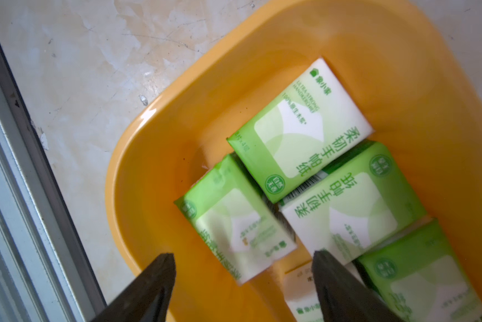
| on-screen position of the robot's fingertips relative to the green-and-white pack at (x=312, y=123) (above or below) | below |
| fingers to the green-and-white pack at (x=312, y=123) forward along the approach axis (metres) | 0.044 |
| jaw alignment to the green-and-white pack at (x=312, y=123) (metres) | right 0.041; up 0.058 |
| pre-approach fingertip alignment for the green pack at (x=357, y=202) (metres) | right 0.070; up 0.017 |
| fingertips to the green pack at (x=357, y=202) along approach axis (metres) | 0.029 |
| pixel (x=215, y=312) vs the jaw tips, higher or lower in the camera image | lower |
